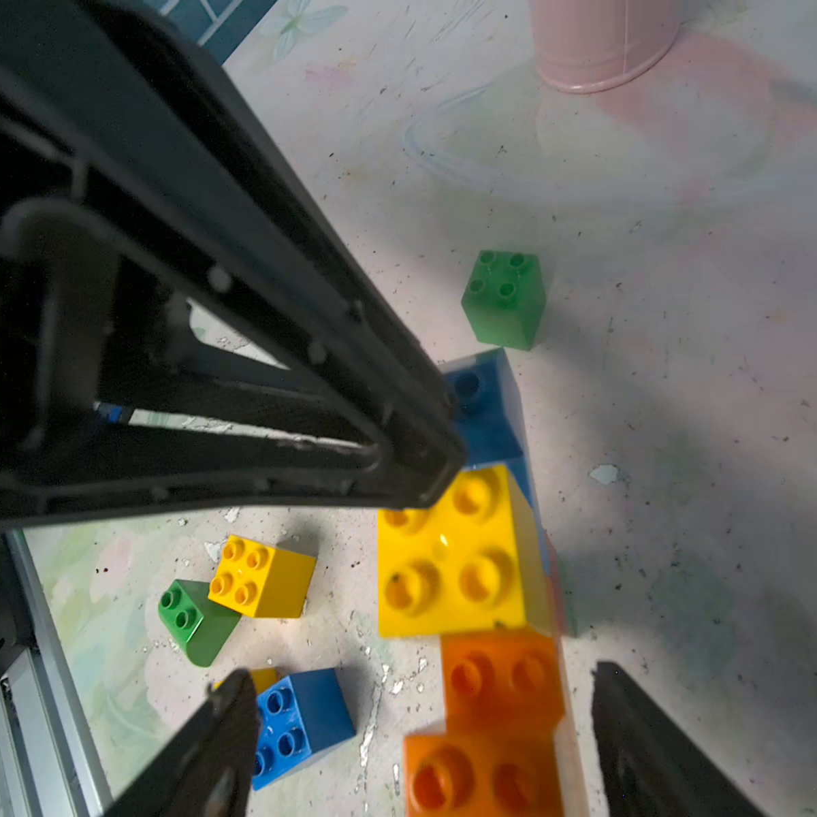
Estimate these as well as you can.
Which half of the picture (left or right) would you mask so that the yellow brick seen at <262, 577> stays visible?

right

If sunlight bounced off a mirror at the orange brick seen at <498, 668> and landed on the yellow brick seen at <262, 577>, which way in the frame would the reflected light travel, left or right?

left

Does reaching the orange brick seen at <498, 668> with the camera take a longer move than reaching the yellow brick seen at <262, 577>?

no

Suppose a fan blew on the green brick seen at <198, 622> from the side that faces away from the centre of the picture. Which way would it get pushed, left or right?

right

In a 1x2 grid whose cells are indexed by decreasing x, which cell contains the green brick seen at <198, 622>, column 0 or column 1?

column 1

